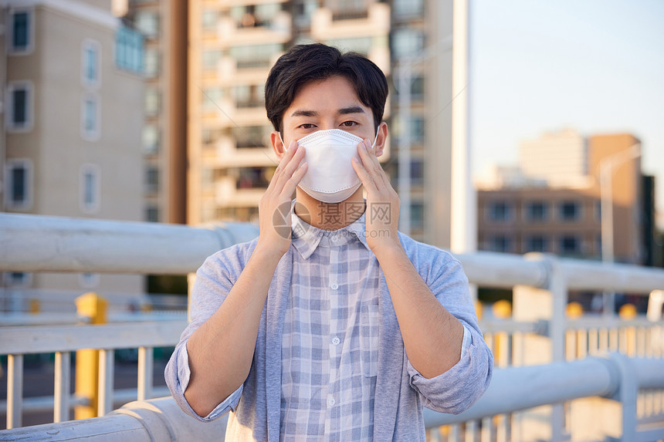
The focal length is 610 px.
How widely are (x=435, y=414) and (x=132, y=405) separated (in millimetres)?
797

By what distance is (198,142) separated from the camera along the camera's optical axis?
37.3 meters

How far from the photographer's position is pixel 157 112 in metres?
41.7

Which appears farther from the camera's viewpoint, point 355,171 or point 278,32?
point 278,32

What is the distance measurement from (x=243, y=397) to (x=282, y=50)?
1.06 m

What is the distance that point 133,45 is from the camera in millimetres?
22016

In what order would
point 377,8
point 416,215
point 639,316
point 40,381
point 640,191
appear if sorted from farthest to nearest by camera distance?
point 640,191
point 416,215
point 40,381
point 639,316
point 377,8

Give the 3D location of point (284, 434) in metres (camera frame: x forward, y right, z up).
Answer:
(1.35, -0.11, -0.47)

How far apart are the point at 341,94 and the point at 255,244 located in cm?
42

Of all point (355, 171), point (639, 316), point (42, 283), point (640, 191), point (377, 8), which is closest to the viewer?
point (355, 171)

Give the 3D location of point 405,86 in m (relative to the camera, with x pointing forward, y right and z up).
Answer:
(2.32, 0.28, 0.51)

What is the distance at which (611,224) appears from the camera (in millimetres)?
53250

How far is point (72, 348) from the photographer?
179 cm

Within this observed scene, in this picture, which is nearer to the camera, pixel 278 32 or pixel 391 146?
pixel 278 32

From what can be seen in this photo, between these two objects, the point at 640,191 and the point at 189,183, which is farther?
the point at 640,191

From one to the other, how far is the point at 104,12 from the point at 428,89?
23040 millimetres

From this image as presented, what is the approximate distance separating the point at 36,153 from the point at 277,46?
22.3 meters

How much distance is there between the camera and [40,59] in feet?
71.1

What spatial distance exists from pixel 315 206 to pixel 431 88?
7.04 ft

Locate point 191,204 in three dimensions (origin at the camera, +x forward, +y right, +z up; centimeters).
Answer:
(4012, -926, 107)

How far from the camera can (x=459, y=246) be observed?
445 centimetres

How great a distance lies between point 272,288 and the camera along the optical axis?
1.43m

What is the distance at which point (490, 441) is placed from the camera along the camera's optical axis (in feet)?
8.68
